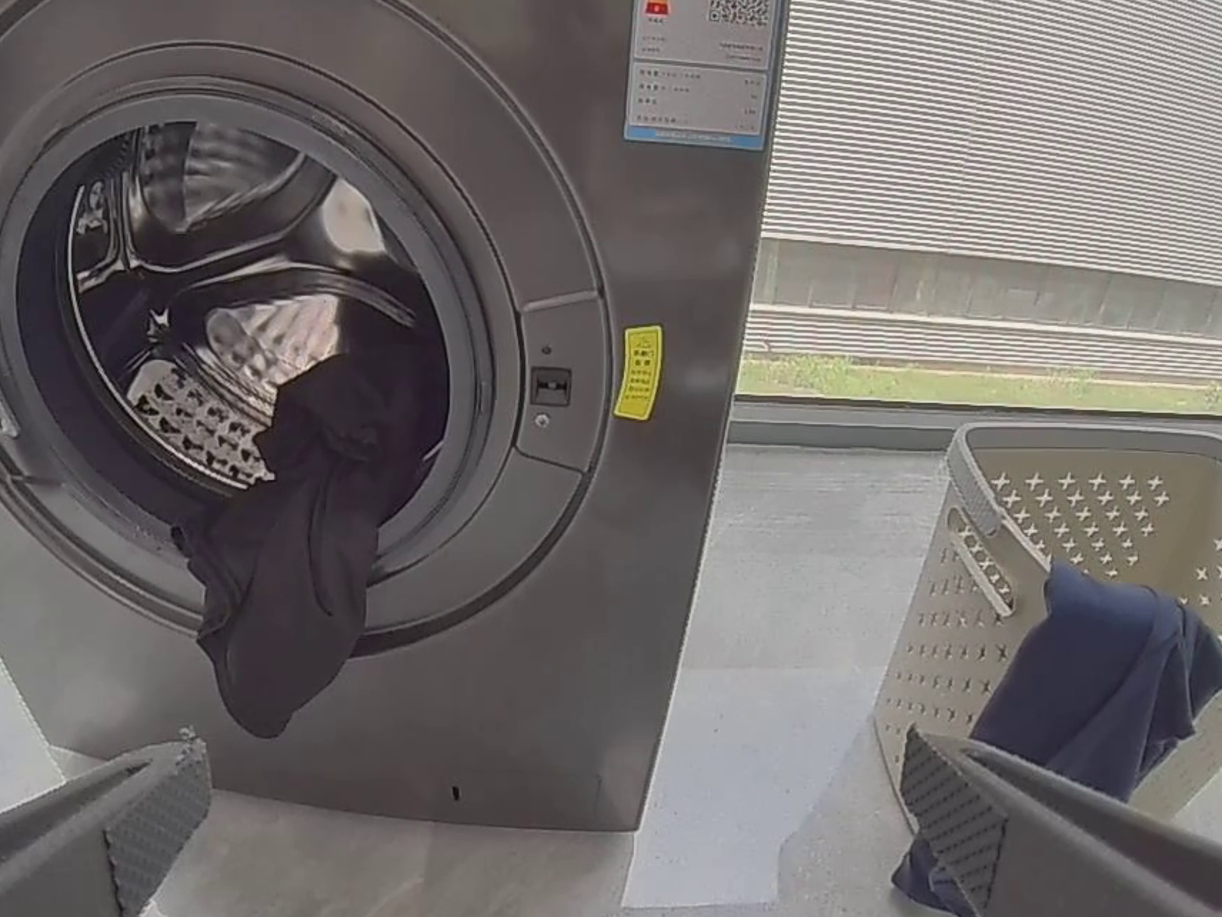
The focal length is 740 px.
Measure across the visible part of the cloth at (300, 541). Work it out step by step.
Real size ≈ 26.3 cm
Edge pixels: (211, 663), (425, 373)
Size in pixels = √((425 − 211)² + (663 − 373)²) = 360 px
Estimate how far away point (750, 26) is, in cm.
30.9
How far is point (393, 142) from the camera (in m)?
0.352
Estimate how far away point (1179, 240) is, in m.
1.138
